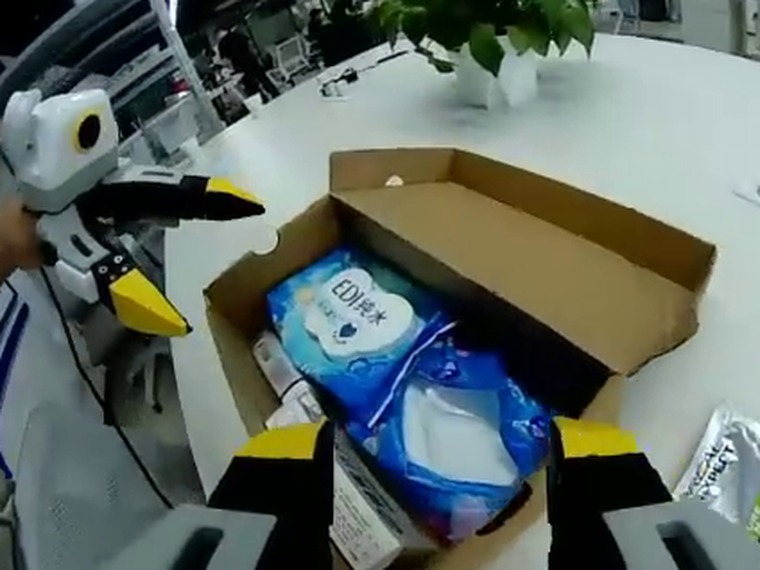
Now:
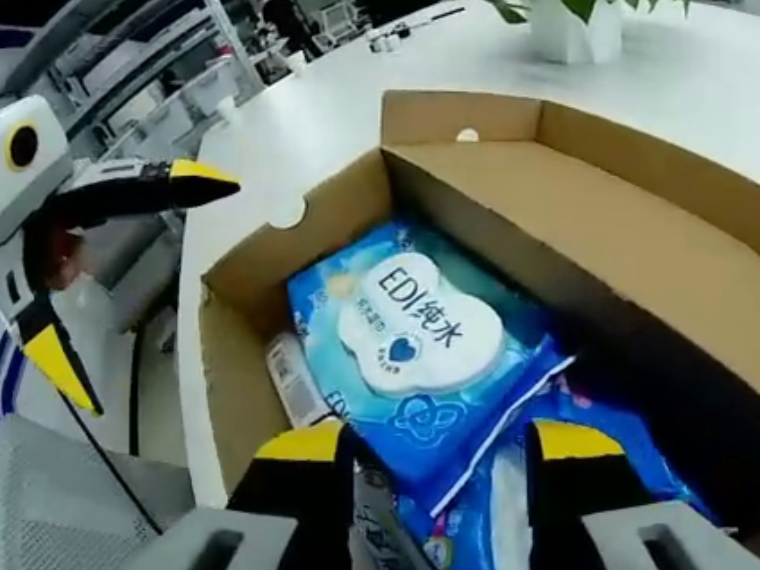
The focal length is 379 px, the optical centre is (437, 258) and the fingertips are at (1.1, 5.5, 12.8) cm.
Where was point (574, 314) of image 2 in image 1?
[453, 297]
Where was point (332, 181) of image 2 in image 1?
[296, 220]
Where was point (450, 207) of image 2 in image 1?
[380, 236]
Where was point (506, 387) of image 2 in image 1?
[412, 345]
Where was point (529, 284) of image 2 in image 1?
[430, 283]
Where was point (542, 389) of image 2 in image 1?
[434, 344]
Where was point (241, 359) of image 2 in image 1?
[237, 349]
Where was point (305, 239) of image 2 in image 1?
[278, 262]
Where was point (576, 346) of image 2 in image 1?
[457, 317]
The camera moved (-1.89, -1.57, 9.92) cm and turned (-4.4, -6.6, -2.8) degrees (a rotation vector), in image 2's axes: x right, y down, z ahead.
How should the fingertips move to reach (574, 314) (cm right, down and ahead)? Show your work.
Same point in image 1: (453, 297)
Lens distortion: too large to triangulate
Estimated depth: about 14.3 cm
Right of the camera: about 5.5 cm
Down from the camera: about 2.2 cm
From the fingertips = (right, down, depth) - fingertips = (5.5, 2.2, 14.3) - (1.1, 5.5, 12.8) = (4.4, -3.3, 1.5) cm
Is that point where the fingertips would close? no
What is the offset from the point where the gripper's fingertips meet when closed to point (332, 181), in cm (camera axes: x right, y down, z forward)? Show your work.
Same point in image 1: (296, 220)
Lens distortion: too large to triangulate
Estimated depth: about 23.4 cm
Right of the camera: about -6.7 cm
Down from the camera: about -4.9 cm
From the fingertips = (right, down, depth) - fingertips = (-6.7, -4.9, 23.4) - (1.1, 5.5, 12.8) = (-7.8, -10.4, 10.6) cm
Is that point where the fingertips would close? no
